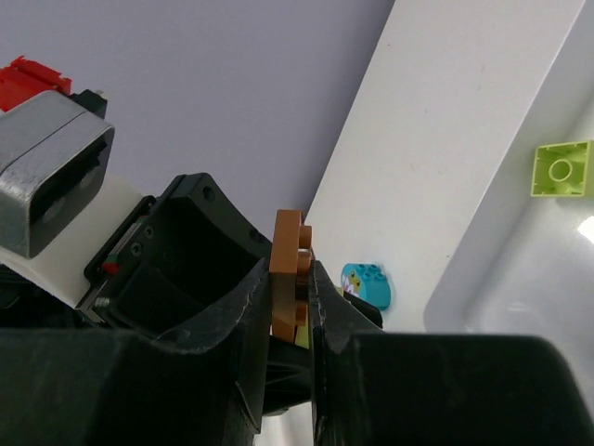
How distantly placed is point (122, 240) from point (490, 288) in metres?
0.25

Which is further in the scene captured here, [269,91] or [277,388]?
[269,91]

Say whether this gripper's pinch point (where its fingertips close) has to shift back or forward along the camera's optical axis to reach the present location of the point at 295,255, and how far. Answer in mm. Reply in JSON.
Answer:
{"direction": "back", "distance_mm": 19}

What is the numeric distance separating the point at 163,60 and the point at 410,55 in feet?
1.01

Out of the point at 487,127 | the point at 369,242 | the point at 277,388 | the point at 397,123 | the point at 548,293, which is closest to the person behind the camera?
the point at 277,388

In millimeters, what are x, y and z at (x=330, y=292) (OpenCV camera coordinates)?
(8, 20, 105)

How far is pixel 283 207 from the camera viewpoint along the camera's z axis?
2.235 ft

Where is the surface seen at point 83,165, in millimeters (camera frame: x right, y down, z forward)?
(-79, -20, 129)

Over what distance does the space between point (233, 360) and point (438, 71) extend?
0.36 metres

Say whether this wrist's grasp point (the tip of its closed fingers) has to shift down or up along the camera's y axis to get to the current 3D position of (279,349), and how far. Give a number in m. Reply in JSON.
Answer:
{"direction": "down", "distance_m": 0.036}

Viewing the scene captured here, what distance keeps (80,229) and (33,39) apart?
396 millimetres

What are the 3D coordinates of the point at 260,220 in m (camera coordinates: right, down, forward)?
(-0.083, -0.001, 0.693)

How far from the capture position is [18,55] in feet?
1.38

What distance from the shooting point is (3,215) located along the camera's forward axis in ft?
0.38

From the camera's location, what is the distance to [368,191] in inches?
18.10

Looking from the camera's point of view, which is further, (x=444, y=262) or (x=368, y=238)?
(x=368, y=238)

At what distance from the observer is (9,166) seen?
0.346ft

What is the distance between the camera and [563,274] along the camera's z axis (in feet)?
0.74

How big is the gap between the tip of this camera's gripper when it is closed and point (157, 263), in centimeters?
6.0

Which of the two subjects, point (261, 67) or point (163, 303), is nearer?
point (163, 303)

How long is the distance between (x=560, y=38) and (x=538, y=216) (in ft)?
0.39

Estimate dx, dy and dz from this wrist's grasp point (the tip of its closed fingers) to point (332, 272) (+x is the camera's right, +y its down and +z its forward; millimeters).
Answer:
(47, 58, 389)

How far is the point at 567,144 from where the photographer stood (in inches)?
8.05

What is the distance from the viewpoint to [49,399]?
3.0 centimetres

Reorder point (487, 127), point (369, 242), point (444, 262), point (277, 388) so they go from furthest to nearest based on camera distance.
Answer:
1. point (369, 242)
2. point (444, 262)
3. point (487, 127)
4. point (277, 388)

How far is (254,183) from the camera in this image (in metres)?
0.63

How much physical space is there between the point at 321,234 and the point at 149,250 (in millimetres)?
438
